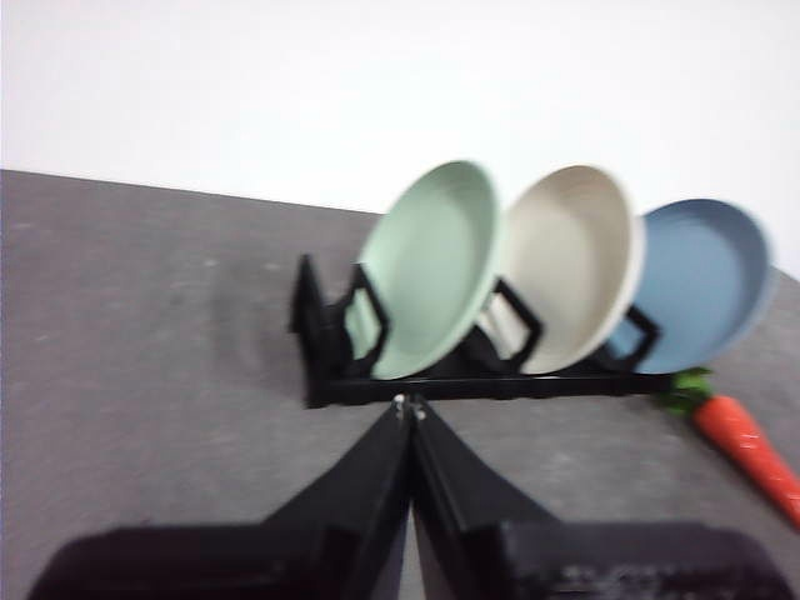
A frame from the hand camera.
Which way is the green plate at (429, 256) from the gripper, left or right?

Relative to the end effector, the green plate at (429, 256) falls on the right.

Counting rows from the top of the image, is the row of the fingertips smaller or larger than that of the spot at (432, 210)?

The row number is larger for the fingertips.

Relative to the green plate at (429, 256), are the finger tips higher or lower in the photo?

The finger tips are lower in the photo.

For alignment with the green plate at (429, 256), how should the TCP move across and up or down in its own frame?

The in-plane displacement from the gripper axis to the green plate at (429, 256) amounts to 1.7 centimetres right and 7.3 centimetres down.

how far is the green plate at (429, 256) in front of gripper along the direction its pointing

The fingertips would draw even with the green plate at (429, 256) after a forward move of 39.7 centimetres.

